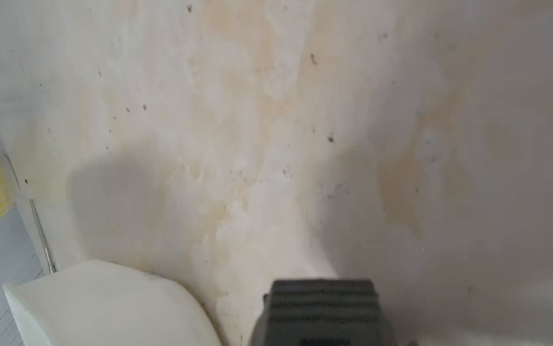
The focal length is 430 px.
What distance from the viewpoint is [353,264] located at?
13.0cm

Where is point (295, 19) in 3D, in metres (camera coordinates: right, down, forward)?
(0.006, -0.039, 0.117)

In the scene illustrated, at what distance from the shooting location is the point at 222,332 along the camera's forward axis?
0.230 m

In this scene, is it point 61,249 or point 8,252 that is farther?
point 8,252

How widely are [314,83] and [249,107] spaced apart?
3.4 cm

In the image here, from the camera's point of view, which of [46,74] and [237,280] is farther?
[46,74]

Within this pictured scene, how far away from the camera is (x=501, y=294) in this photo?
9.2cm

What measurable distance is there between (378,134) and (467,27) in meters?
0.034

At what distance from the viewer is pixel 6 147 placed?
2.030 feet

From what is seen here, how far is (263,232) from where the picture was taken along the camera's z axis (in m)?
0.166

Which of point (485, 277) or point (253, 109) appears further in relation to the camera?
point (253, 109)

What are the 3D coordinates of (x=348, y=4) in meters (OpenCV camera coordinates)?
(0.018, -0.038, 0.101)

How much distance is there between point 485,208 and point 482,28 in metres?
0.036

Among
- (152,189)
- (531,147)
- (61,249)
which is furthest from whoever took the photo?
(61,249)

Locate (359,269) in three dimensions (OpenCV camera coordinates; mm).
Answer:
(26, 27, 128)

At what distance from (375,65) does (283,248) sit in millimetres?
80

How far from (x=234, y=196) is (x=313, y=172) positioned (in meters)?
0.052

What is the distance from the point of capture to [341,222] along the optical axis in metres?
0.128

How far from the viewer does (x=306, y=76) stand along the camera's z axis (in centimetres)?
12.0

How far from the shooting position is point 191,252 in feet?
0.748

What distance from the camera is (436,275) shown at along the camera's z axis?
0.105 metres

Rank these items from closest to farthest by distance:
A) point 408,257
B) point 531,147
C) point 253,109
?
point 531,147 < point 408,257 < point 253,109

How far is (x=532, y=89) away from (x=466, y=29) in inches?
0.66
